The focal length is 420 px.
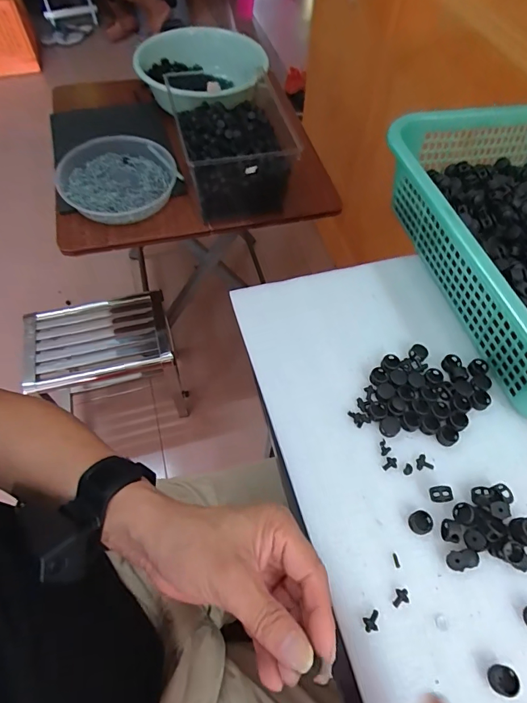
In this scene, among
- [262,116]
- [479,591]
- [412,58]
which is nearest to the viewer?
[479,591]

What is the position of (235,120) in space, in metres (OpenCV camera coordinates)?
(-0.058, -0.490, 0.892)

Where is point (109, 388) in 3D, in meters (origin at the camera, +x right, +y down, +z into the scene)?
(-0.428, 0.104, 1.170)

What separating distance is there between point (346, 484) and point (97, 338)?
0.789 metres

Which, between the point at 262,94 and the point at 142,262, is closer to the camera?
the point at 262,94

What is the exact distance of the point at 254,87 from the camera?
3.132 feet

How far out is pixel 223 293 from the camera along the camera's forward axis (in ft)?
4.278

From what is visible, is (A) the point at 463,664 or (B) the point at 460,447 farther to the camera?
(B) the point at 460,447

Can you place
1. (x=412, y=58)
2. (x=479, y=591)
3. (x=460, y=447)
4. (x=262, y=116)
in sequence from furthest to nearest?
(x=412, y=58), (x=262, y=116), (x=460, y=447), (x=479, y=591)

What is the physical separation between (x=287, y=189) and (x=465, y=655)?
74.1cm

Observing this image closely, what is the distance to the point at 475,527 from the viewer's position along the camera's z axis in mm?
332

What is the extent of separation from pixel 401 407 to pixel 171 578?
9.44 inches

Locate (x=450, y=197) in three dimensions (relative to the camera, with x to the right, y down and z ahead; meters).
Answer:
(0.215, -0.177, 0.483)

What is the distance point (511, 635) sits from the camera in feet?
1.002

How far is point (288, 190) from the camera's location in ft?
2.669

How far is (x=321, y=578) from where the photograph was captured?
25.3cm

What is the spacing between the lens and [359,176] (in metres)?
1.518

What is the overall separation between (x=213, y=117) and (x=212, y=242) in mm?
265

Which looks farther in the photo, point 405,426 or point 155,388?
point 155,388

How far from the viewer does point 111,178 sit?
0.888 metres

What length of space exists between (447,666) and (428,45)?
1.290 m

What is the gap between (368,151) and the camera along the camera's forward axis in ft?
4.671

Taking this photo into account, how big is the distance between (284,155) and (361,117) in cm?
75.2
